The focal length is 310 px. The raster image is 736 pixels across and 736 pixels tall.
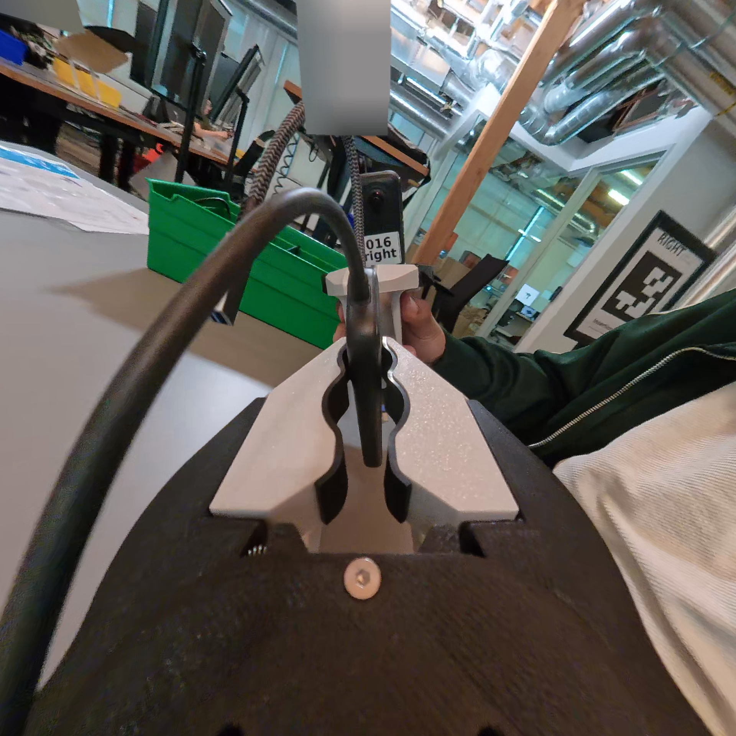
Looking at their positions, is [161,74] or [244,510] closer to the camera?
[244,510]

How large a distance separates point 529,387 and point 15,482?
435 millimetres

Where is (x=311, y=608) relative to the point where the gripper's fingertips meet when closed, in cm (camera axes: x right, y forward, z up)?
(-0.8, -10.6, -5.1)

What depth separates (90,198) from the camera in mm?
489

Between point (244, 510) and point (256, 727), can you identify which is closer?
point (256, 727)

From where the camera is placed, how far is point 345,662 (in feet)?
0.137

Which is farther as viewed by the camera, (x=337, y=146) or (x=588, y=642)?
(x=337, y=146)

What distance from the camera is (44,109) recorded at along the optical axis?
5.433ft

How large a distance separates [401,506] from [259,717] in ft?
0.141

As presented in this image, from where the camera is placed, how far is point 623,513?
0.235 m

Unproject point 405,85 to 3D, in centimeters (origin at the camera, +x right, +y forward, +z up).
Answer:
(59.9, 489.6, 447.6)

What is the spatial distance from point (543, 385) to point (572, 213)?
414.1 cm

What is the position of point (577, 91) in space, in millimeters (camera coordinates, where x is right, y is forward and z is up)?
(1801, 2660, 2386)

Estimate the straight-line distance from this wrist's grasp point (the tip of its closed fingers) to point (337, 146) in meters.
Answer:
1.726

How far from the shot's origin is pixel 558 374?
0.389 meters

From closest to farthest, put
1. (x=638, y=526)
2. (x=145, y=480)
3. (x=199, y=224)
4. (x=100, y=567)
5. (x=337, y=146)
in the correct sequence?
(x=100, y=567) < (x=145, y=480) < (x=638, y=526) < (x=199, y=224) < (x=337, y=146)

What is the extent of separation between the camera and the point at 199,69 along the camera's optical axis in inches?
37.52

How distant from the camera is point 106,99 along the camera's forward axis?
2101mm

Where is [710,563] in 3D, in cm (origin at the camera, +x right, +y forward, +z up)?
(21.4, 19.3, -12.2)

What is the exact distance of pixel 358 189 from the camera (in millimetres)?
173

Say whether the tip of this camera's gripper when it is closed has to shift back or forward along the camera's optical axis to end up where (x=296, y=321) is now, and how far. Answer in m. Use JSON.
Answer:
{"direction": "forward", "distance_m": 0.263}

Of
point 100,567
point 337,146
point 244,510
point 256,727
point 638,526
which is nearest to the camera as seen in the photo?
point 256,727

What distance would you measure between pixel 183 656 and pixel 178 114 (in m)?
4.124

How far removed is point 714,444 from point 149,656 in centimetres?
33.2

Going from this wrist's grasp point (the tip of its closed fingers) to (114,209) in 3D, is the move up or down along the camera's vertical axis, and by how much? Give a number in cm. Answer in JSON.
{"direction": "up", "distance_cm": 24.4}

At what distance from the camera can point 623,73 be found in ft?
7.997

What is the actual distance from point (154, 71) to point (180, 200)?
3.063ft
